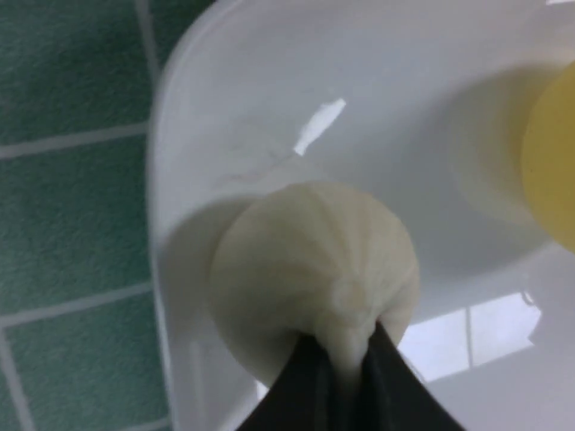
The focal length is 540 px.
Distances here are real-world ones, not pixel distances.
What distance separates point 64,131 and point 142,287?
0.142 ft

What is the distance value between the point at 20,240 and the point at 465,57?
12.1 centimetres

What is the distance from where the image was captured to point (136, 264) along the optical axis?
14.3cm

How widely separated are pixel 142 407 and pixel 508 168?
0.123m

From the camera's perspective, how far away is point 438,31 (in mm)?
137

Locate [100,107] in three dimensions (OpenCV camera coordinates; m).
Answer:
(-0.044, -0.026, 0.132)

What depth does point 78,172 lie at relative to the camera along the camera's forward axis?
0.441 feet

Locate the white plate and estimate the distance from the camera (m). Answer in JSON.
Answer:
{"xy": [266, 72], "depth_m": 0.125}

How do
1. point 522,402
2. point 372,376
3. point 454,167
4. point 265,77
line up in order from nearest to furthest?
point 372,376
point 265,77
point 454,167
point 522,402

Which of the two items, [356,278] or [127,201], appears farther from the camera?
[127,201]

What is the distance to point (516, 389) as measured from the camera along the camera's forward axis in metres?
0.176

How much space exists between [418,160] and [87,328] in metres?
0.098

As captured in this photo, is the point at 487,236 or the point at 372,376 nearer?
the point at 372,376

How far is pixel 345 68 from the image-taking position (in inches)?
5.15

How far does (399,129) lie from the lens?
0.461ft

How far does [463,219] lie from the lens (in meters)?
0.153

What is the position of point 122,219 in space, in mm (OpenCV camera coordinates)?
(-42, 1, 139)

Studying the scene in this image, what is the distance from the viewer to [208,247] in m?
0.137

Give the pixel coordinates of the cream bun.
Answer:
[314, 262]
